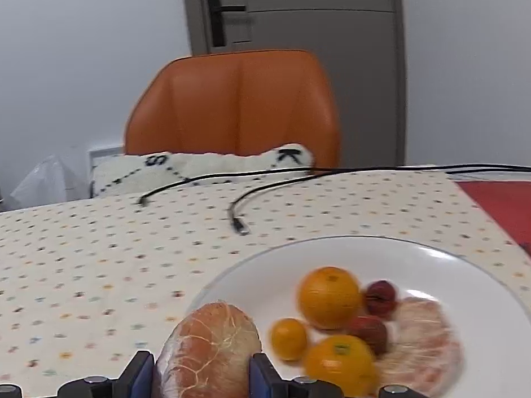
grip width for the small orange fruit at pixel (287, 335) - 2.2 centimeters
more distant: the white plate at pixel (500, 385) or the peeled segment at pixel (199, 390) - The white plate
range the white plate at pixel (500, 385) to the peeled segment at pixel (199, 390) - 17.5 centimeters
